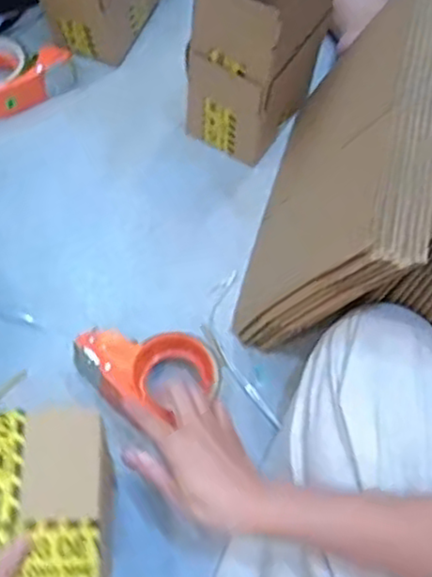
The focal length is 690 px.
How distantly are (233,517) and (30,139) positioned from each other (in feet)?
1.745

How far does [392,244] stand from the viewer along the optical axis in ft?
1.806

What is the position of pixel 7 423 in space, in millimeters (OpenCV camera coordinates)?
(-156, 100, 519)

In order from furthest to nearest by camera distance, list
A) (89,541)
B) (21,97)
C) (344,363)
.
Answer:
(21,97) → (344,363) → (89,541)

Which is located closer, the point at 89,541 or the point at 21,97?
the point at 89,541

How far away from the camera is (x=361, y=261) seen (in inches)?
21.91

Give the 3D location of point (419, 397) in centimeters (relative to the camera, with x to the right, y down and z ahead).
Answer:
(16.4, 8.7, 58.5)

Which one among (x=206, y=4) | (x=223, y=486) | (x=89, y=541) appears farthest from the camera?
(x=206, y=4)

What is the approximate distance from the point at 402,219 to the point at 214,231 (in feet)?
0.960

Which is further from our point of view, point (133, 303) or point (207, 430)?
point (133, 303)

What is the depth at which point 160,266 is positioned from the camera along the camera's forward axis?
787mm

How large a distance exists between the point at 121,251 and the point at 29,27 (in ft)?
1.364

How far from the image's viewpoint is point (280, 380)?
738 millimetres

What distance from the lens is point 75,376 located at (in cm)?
72.6

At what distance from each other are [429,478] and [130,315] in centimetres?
34.8

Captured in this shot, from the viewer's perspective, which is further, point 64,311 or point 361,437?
point 64,311

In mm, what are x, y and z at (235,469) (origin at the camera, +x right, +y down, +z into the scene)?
(14, 142, 565)

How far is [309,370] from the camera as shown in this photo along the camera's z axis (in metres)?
0.646

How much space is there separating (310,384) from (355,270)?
0.126m

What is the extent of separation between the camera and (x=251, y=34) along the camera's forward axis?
68.4 cm

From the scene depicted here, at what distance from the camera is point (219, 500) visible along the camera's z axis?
55.4 cm

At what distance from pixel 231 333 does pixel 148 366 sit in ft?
0.416

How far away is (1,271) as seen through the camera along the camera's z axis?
0.769 meters
